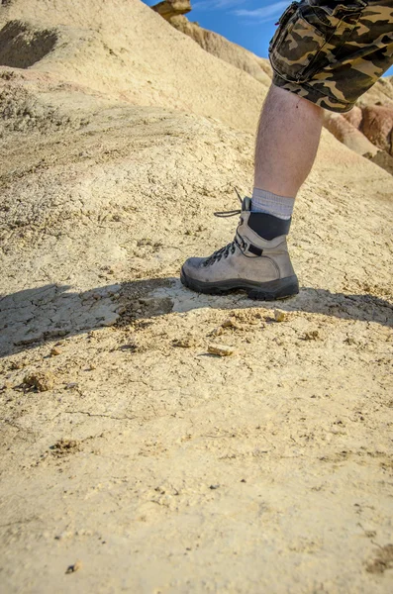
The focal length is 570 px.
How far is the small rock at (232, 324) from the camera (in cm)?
187.1
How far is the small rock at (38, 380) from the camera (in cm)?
165.1
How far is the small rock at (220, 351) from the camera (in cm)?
169.5
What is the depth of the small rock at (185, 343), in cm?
177.7
